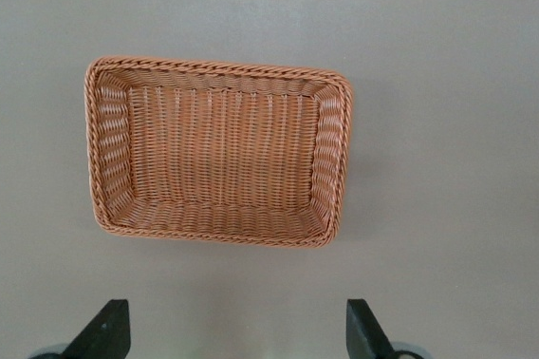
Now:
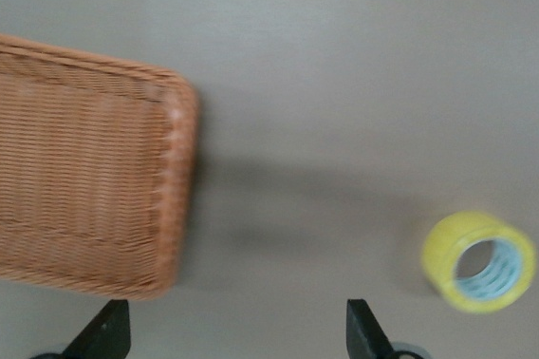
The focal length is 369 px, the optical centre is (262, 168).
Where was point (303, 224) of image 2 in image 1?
[425, 179]
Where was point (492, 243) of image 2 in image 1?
out of view
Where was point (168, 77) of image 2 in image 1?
[330, 76]
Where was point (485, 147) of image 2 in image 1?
out of view
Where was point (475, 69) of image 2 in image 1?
out of view
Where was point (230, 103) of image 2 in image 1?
[363, 89]
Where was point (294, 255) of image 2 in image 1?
[419, 205]
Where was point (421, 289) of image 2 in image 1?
[524, 222]
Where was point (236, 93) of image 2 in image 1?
[368, 81]
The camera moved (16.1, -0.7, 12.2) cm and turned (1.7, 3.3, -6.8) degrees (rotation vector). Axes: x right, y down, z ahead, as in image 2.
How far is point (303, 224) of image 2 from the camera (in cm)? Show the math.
Match in image 1: (425, 179)
Lens distortion: small
With the camera's turn undone = (425, 179) rotated by (-1.7, -3.3, 6.8) degrees = (398, 207)
Parallax in x = 398 - 303 = 95 px
Pixels from centre = 398 - 262 = 136 px
Depth = (focal length * move right - pixels from centre * move ahead) / parallax = (369 * 16.1 - 136 * 12.2) / 95 = (5940.9 - 1659.2) / 95 = 4281.7 / 95 = 45.1 cm
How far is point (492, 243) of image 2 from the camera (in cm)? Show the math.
Match in image 1: out of view, so can't triangulate
Depth ~ 44.7 cm
